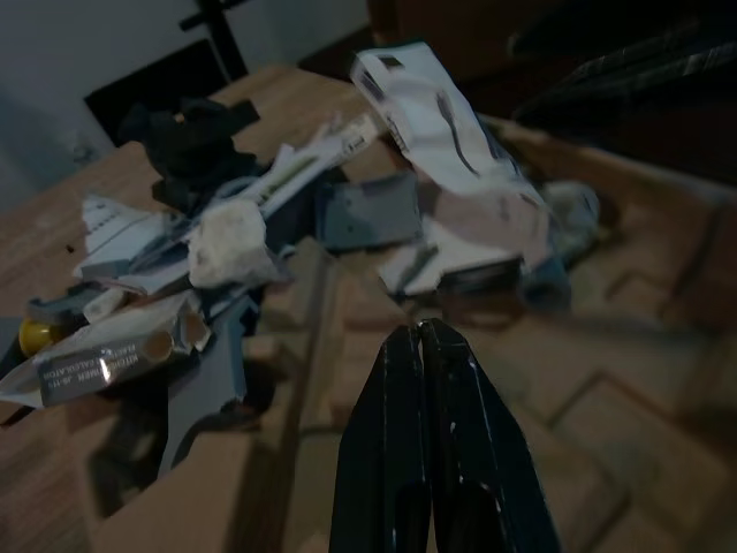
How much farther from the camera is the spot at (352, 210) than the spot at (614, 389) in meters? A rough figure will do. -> That's about 0.11 m.
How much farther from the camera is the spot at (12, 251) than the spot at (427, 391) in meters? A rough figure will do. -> That's about 0.38 m.
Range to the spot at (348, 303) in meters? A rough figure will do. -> The depth is 0.26 m.
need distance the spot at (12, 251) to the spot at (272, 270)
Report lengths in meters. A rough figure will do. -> Approximately 0.35 m.
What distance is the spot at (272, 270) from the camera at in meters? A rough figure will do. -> Close to 0.28 m.
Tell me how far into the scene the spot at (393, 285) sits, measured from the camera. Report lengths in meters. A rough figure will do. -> About 0.29 m.
